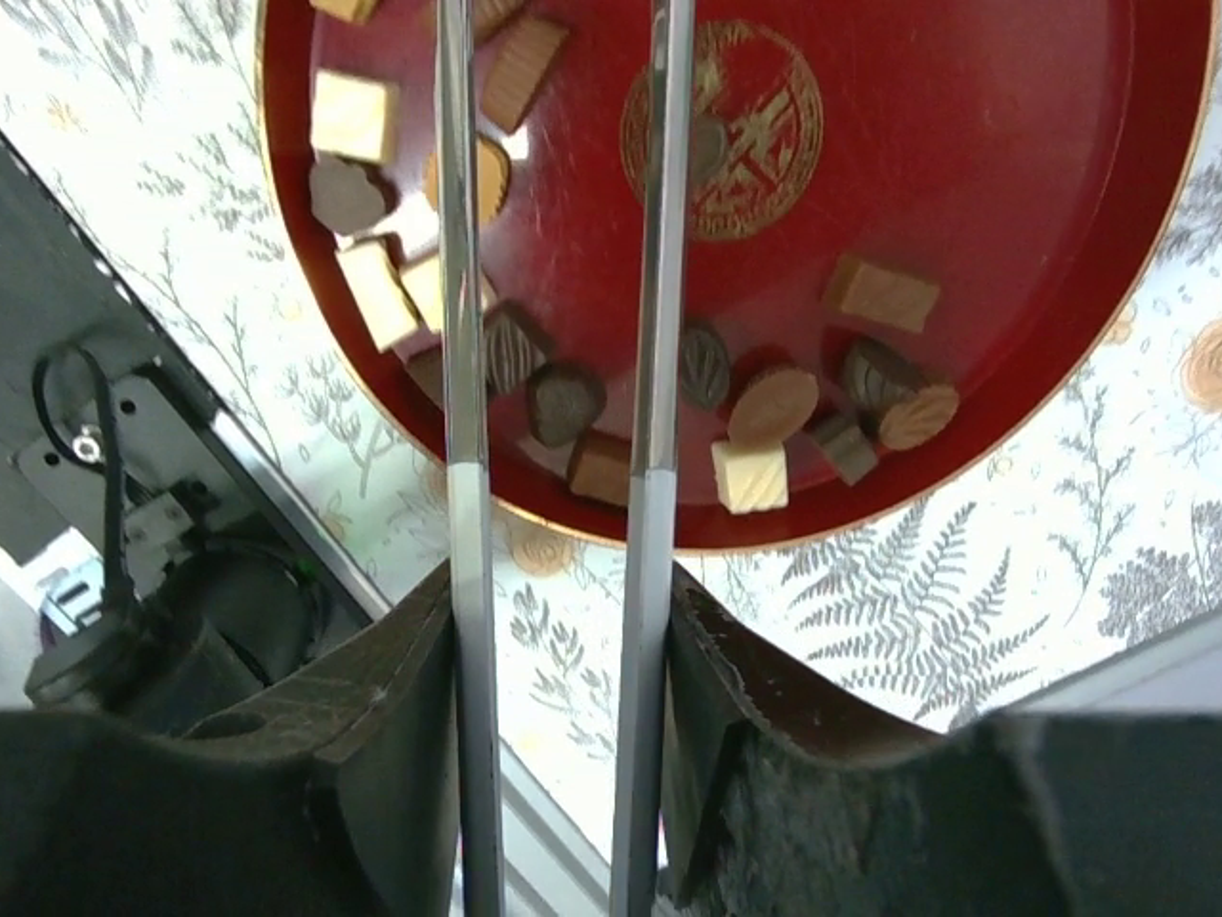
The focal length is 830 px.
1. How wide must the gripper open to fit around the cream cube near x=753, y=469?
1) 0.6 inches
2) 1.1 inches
2
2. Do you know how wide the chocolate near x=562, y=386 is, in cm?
2.8 centimetres
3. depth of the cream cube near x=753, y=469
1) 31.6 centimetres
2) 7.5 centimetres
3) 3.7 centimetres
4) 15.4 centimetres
1
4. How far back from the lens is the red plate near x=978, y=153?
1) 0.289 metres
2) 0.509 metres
1
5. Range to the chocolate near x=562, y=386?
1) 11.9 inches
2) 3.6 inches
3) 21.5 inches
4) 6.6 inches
1
